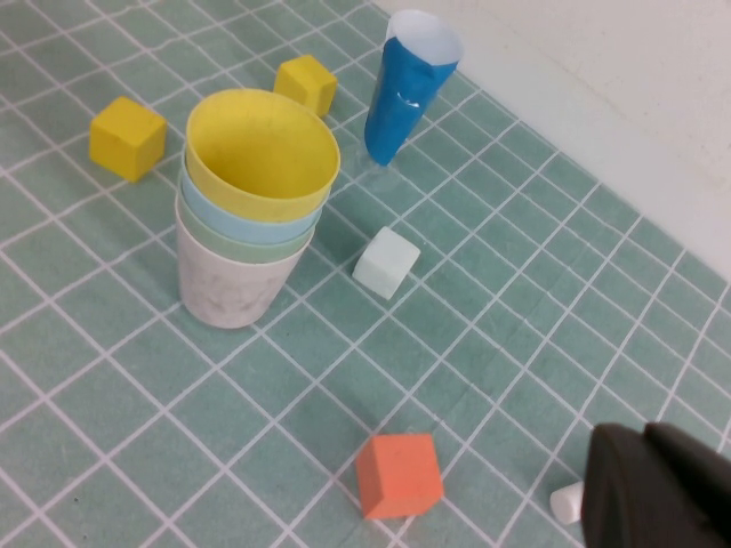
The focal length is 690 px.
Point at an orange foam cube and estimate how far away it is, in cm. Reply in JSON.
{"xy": [399, 475], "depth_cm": 39.1}
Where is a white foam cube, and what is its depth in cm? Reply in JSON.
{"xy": [385, 260], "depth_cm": 48.6}
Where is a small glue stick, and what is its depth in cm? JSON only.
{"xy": [568, 500], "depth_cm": 44.5}
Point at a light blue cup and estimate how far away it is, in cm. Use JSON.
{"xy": [246, 223], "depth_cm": 35.0}
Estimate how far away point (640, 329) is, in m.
0.579
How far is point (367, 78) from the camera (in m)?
0.646
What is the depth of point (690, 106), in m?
0.599
